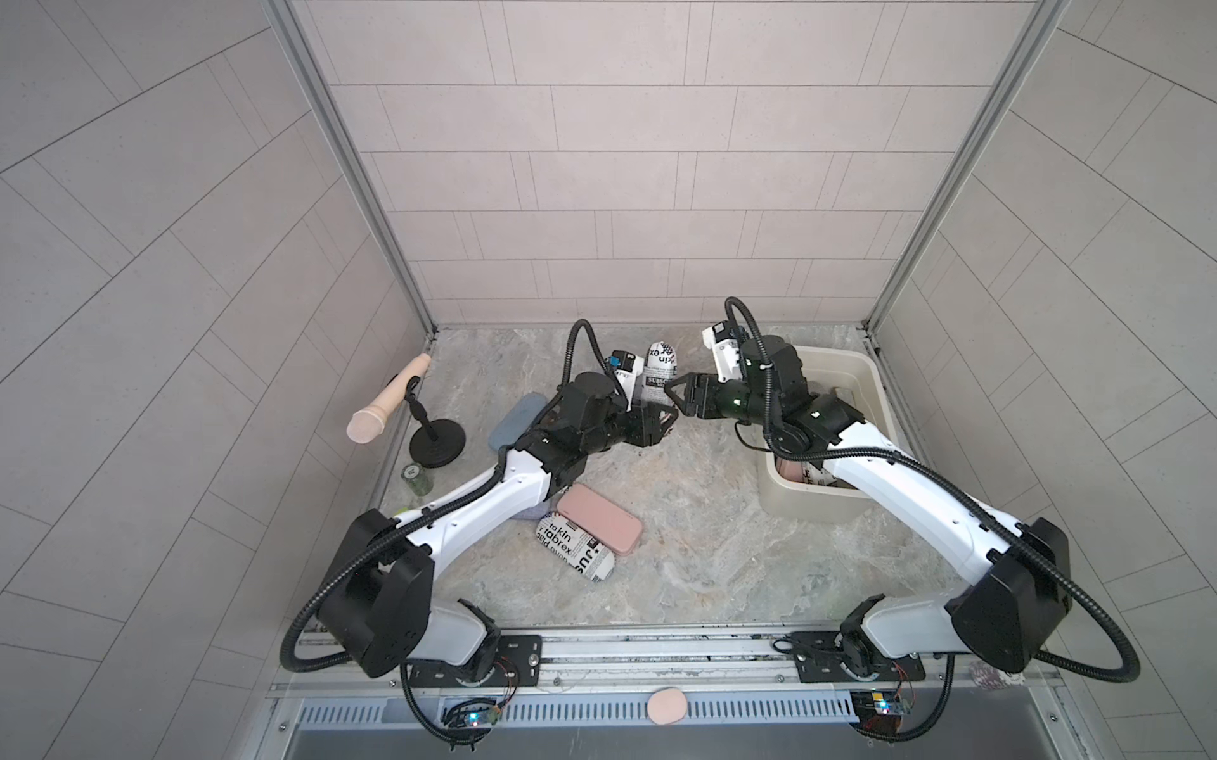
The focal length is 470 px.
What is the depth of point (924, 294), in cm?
106.1
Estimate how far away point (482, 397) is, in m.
1.07
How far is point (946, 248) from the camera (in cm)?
98.8
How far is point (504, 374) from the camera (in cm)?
112.5
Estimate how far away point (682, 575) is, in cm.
83.1
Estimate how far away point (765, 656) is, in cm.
75.4
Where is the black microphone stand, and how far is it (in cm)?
(433, 445), 96.5 cm
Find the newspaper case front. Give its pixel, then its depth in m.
(593, 560), 0.813 m
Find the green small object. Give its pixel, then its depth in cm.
(418, 478), 87.3 cm
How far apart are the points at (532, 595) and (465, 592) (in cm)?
11.8
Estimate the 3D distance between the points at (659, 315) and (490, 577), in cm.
73.8
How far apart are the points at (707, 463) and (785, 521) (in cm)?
18.4
